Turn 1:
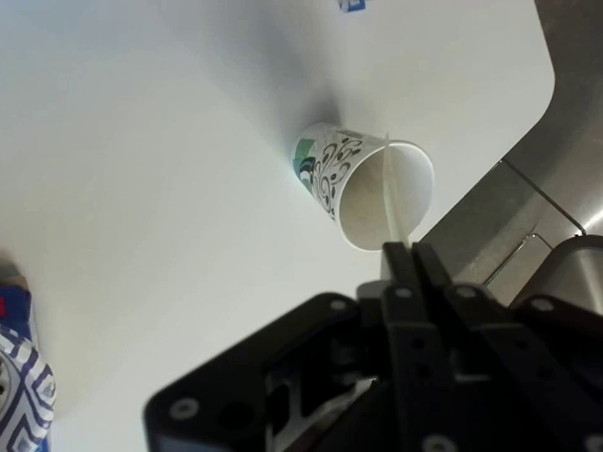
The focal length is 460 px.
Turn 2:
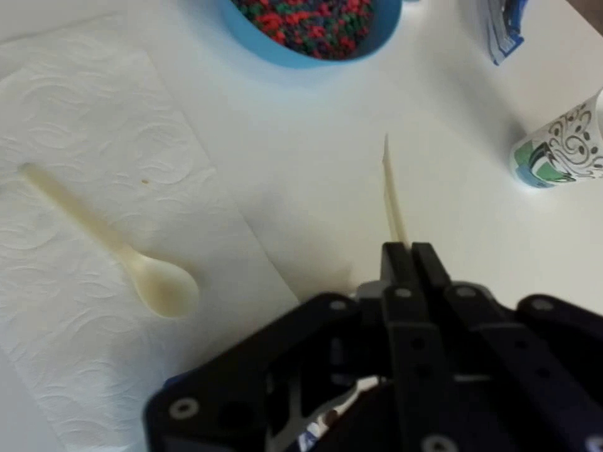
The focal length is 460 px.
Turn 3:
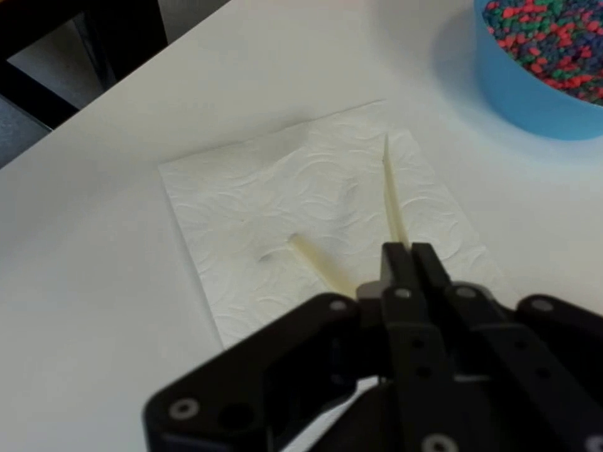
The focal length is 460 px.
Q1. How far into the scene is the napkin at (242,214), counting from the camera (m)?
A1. Approximately 0.301 meters

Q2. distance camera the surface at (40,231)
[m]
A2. Approximately 0.290 meters

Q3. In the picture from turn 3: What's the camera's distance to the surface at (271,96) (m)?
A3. Approximately 0.351 meters

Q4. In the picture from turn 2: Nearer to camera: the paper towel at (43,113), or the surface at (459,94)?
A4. The paper towel at (43,113)

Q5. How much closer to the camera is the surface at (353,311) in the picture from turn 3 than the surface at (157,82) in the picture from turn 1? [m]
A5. 0.231 meters

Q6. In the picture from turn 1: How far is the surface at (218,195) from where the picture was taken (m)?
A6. Approximately 0.411 meters

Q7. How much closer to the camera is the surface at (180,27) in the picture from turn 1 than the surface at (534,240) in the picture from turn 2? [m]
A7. 0.159 meters

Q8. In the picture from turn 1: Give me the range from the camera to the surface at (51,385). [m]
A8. Approximately 0.340 meters

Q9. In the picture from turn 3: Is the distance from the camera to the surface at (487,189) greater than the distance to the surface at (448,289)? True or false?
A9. True

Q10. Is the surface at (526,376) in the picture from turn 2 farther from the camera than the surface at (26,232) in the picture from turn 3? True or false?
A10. False

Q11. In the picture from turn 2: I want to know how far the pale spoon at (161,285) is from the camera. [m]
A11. Approximately 0.332 meters

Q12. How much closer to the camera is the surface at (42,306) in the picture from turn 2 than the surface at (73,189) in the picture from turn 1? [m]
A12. 0.048 meters

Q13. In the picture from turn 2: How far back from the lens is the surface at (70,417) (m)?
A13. Approximately 0.302 meters

